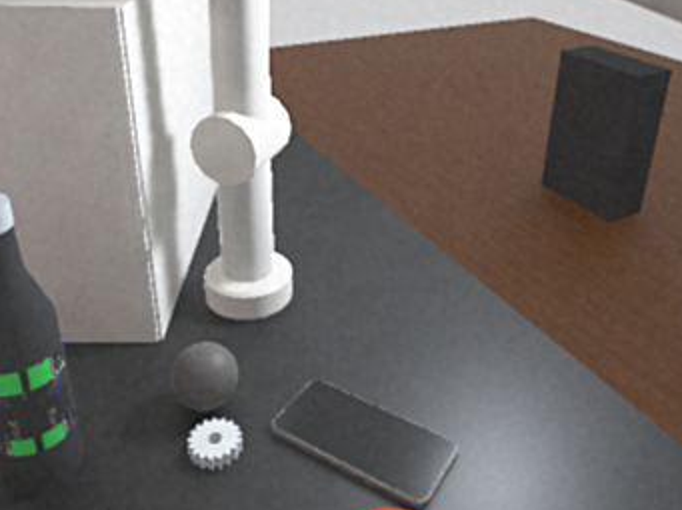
1. Report the point-to-point distance between the gear at (213,451) and the ball at (205,377). (Unit: cm)
5.8
2. what is distance of the spot at (1,61) to the camera
(Unit: cm)
54.4
3. Can you tell me whether the spot at (11,323) or the gear at (213,451) is closer to the camera?
spot at (11,323)
4. Can you tell how far the spot at (493,409) is from the camera (cm)?
62.5
5. How far is the ball at (205,377) from me, looking through this camera (cm)?
58.7
6. The spot at (589,447) from the spot at (51,371), distance (cm)?
42.6
